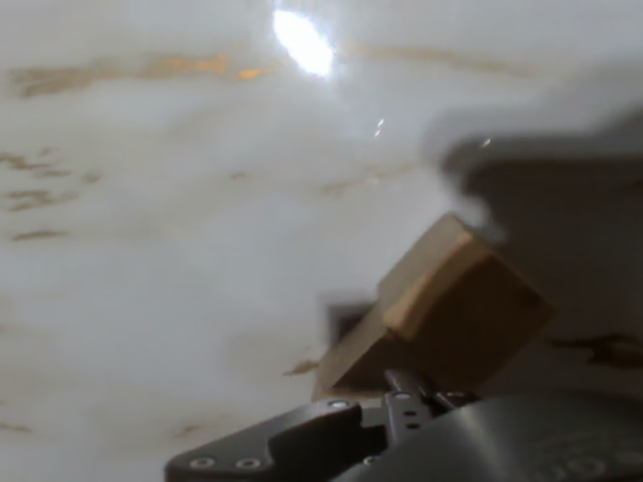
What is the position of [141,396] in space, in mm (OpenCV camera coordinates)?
(-94, 82, 314)

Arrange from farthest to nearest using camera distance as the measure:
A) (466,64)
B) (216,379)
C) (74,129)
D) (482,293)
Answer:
(216,379), (74,129), (466,64), (482,293)

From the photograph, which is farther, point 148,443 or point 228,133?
point 148,443

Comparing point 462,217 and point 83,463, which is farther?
point 83,463

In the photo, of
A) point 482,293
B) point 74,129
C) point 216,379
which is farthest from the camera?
point 216,379

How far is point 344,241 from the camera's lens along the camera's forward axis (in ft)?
0.94

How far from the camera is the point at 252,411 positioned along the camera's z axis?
311 mm

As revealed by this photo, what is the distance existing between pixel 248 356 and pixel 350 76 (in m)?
0.14

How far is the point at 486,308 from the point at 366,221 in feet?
0.23

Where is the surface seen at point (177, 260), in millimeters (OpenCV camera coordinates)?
(-71, 10, 295)

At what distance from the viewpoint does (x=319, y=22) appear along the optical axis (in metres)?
0.26

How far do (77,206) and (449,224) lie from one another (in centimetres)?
17.7

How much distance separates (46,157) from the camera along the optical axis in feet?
0.94

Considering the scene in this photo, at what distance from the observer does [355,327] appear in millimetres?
290

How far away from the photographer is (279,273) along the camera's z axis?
29.2 centimetres

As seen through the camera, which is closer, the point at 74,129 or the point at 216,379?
the point at 74,129

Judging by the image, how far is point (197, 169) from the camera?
283 millimetres

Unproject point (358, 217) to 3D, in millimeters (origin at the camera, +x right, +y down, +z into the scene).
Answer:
(17, -11, 282)

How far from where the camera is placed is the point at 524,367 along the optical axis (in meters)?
0.29

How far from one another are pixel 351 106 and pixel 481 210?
7.5 centimetres

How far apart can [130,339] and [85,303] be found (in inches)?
1.15

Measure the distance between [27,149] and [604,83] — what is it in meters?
0.26

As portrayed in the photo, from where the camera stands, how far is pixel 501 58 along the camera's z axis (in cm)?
26.1
